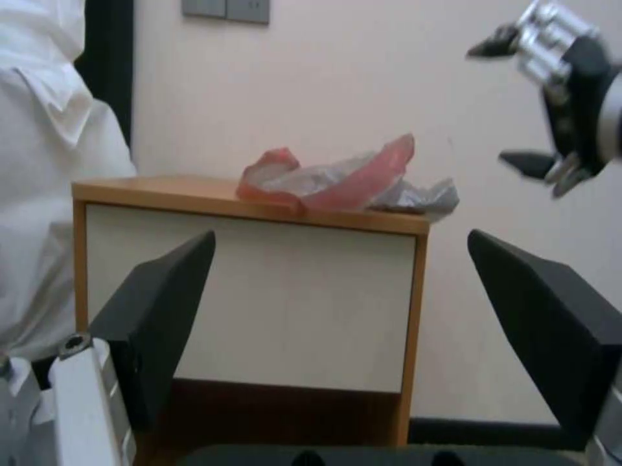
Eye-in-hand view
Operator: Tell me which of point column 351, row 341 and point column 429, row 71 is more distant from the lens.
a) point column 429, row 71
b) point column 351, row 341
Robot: a
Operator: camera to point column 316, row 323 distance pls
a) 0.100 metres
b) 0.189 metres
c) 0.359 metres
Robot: c
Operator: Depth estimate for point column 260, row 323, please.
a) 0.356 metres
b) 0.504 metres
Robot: a
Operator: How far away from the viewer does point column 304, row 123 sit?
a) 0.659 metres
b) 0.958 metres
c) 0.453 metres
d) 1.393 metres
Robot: a
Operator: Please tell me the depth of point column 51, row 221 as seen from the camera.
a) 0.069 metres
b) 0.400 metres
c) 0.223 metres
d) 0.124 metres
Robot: b
